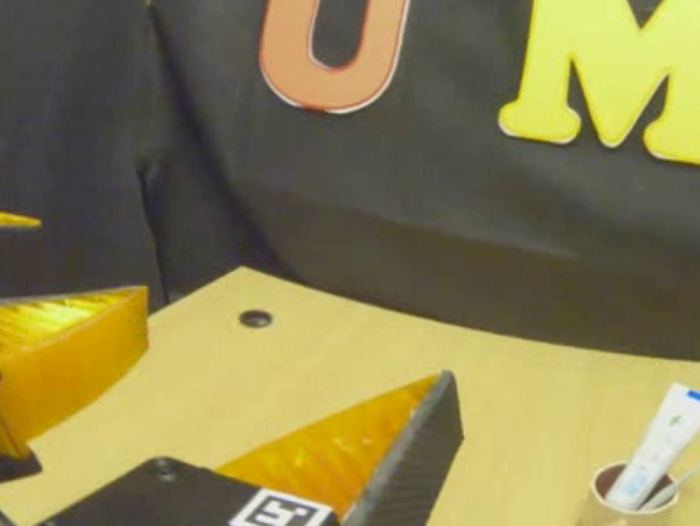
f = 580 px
Along the camera's viewing axis, the point at (519,214) is 79 centimeters out.
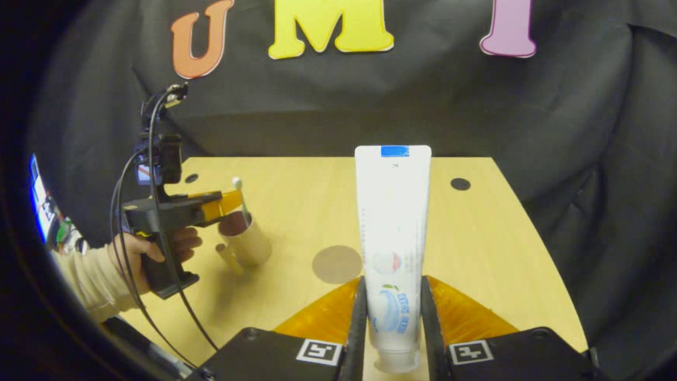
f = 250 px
Along the camera's viewing axis, the point at (482,83) is 49 centimeters out.
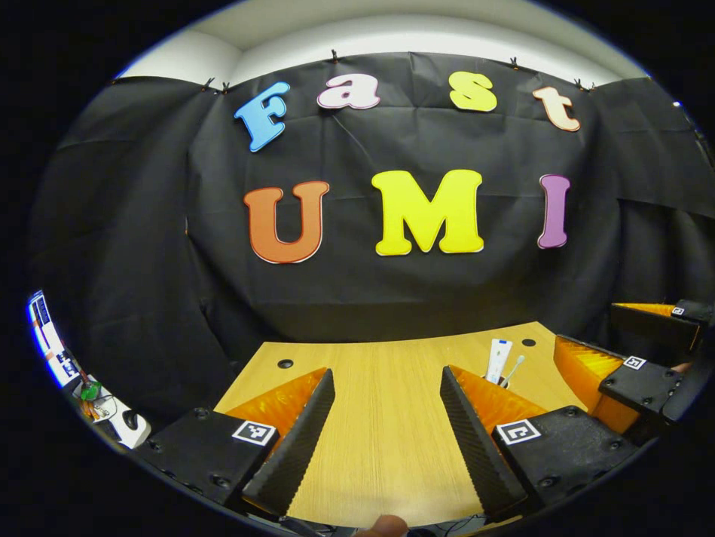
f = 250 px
Along the camera's viewing axis, the point at (459,133) is 40 centimeters out.
